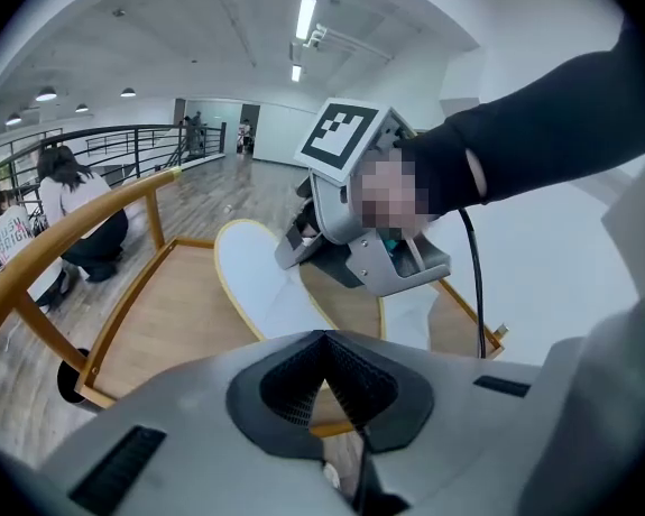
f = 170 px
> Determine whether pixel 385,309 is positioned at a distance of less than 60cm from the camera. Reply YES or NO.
YES
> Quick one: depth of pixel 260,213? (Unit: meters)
Roughly 1.958m
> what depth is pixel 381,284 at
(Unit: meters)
Roughly 0.120m
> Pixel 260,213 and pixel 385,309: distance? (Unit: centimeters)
Roughly 199.0cm
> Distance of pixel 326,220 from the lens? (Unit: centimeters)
Roughly 11.5cm
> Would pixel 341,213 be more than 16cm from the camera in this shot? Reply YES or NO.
NO
